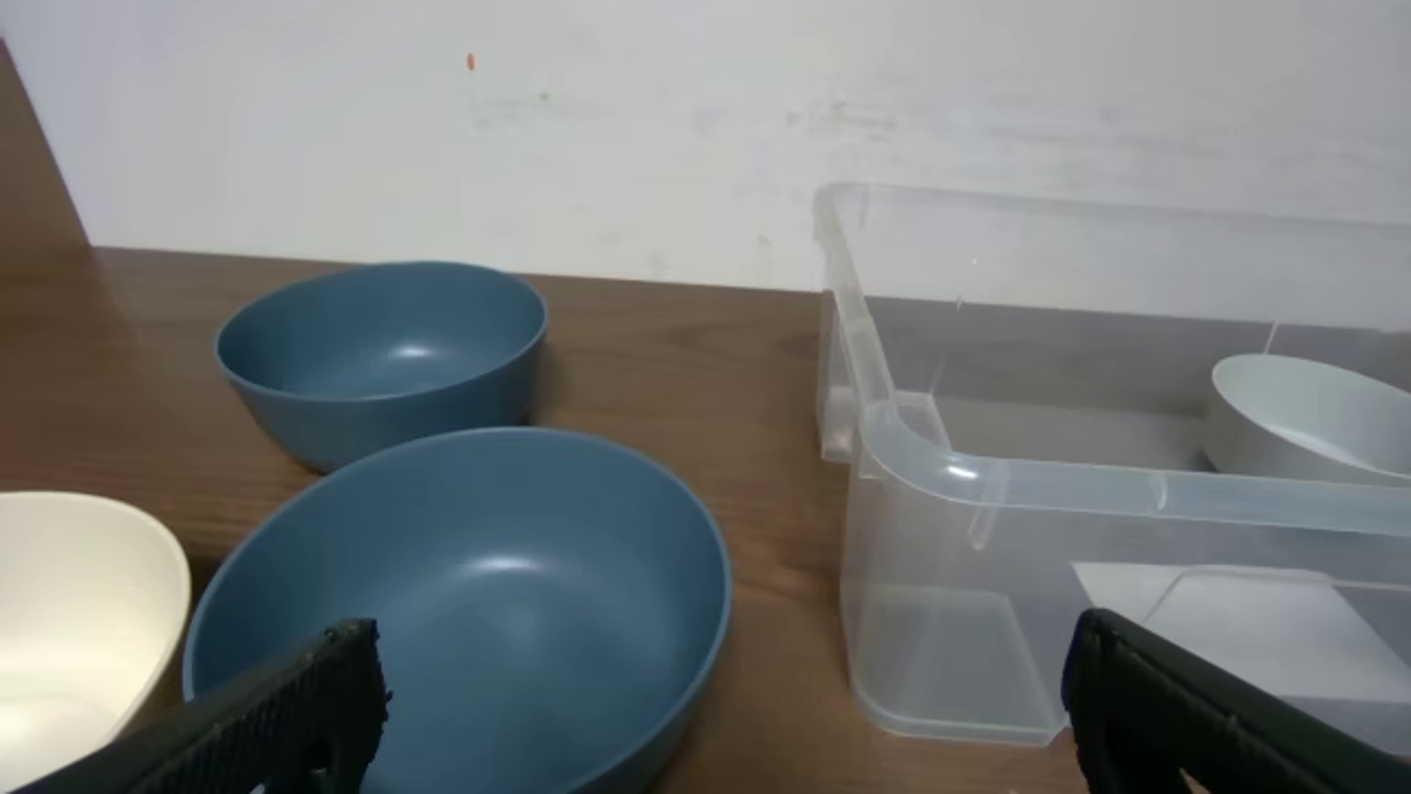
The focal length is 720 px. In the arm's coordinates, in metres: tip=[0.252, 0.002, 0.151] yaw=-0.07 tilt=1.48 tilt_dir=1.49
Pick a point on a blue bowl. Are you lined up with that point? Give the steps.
Blue bowl: pixel (380, 356)
Going straight down, the gripper lands: below the picture
Error right in the picture ≈ -0.203 m
Error up in the picture ≈ 0.345 m
Picture right, in the arm's axes = (cos(yaw), sin(yaw)) = (cos(-0.07), sin(-0.07)) = (0.998, -0.070)
Picture up, in the arm's axes = (-sin(yaw), cos(yaw)) = (0.070, 0.998)
Move = error right × picture right + error up × picture up = -0.203 × (0.998, -0.070) + 0.345 × (0.070, 0.998) = (-0.178, 0.359) m
Target = tip + move = (0.252, 0.002) + (-0.178, 0.359) = (0.074, 0.361) m
Length of the move = √((-0.178)² + 0.359²) = 0.401 m
Lined up (within 0.02 m)? 0.401 ≥ 0.02, so no
